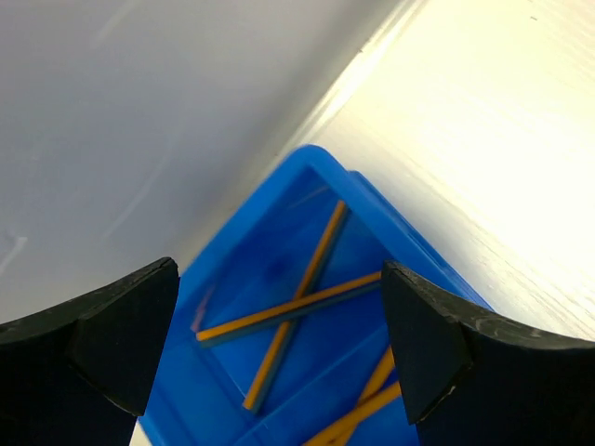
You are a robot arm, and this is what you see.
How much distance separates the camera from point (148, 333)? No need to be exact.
12 centimeters
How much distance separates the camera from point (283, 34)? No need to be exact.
21 centimeters
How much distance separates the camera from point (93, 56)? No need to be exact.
15 centimeters
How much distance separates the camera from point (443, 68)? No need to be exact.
22 centimeters
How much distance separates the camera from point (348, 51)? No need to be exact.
25 centimeters
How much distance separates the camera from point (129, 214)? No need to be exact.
24 centimeters
